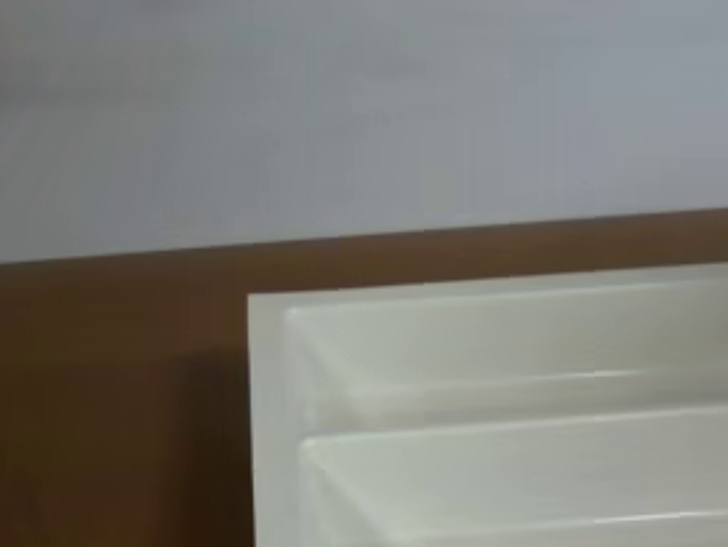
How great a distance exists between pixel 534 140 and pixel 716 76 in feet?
0.414

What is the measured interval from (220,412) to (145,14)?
0.279 metres

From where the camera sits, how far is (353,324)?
43.3 centimetres

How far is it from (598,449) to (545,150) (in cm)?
32.8

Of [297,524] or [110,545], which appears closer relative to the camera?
[297,524]

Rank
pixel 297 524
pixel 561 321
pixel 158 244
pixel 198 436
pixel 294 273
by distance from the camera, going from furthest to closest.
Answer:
pixel 158 244
pixel 294 273
pixel 561 321
pixel 198 436
pixel 297 524

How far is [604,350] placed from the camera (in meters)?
0.458

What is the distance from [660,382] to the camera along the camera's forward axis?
1.506 feet

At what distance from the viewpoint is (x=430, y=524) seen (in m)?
0.349

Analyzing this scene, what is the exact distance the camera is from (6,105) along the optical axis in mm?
570

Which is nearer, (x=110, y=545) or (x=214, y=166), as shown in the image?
(x=110, y=545)

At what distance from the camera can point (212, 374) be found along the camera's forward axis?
46.6cm

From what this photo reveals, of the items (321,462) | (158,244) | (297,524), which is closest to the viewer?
(297,524)

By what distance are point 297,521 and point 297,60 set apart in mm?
381

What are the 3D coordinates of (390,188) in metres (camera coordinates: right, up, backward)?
(0.016, 0.059, -0.632)

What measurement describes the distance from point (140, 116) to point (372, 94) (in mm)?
158

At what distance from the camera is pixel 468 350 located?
0.448 meters

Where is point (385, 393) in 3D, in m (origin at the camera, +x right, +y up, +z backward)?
(0.010, -0.062, -0.446)

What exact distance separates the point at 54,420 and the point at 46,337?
0.094 meters

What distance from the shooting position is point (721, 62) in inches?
24.79

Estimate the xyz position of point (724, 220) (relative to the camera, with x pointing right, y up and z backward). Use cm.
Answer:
(25.0, 3.5, -65.0)

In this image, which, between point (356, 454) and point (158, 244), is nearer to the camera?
point (356, 454)

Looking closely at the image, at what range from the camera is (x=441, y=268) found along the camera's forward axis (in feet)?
1.917
